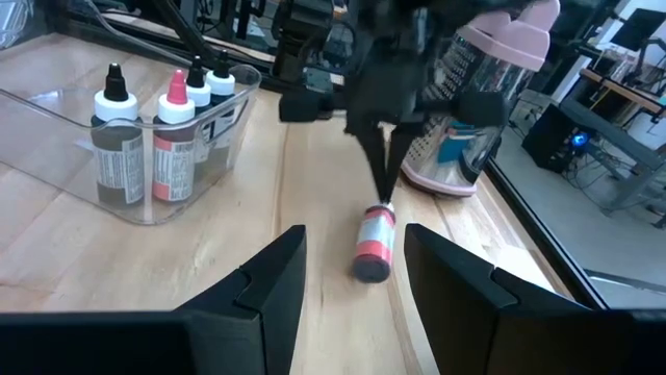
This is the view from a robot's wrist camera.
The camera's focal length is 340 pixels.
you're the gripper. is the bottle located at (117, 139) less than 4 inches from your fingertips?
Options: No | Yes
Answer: No
